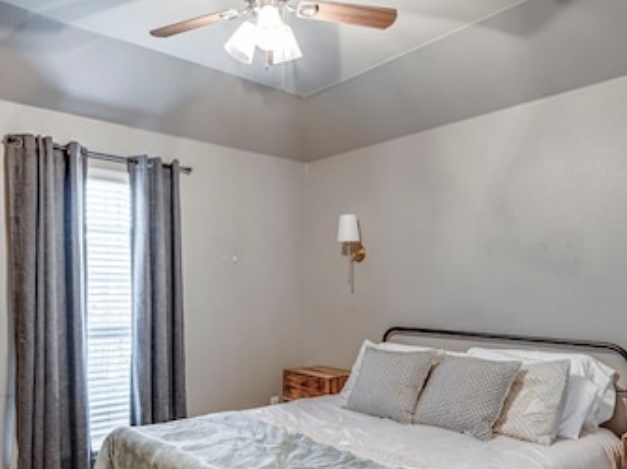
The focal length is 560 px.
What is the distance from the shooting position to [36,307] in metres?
3.23

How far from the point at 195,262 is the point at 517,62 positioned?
8.21 ft

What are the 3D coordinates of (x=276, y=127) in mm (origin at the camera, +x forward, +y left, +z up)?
(4535, 309, 824)

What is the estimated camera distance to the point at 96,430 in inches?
141

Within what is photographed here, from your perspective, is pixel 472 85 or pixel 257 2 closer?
pixel 257 2

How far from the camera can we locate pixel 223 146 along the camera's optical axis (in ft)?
14.6

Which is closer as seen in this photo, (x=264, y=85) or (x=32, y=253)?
(x=32, y=253)

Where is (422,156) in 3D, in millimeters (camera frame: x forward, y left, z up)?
(4141, -757, 541)

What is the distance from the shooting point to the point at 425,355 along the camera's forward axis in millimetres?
3190

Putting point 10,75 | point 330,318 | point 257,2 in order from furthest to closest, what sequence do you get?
point 330,318 > point 10,75 > point 257,2

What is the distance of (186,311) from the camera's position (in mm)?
4143

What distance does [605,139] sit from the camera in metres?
3.25

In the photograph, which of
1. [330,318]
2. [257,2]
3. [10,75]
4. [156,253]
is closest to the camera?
[257,2]

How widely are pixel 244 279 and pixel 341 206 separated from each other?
1.00 m

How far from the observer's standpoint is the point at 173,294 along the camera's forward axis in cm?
396

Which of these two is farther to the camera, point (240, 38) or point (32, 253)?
point (32, 253)

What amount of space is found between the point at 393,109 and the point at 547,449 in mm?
2429

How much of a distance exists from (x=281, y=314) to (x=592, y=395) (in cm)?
255

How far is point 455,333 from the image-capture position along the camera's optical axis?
3793 millimetres

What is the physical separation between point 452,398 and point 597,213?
134 cm

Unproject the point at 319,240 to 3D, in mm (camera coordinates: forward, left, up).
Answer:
(4884, -35, -64)

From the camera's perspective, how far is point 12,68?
3.20 metres

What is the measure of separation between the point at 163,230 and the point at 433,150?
6.46 ft
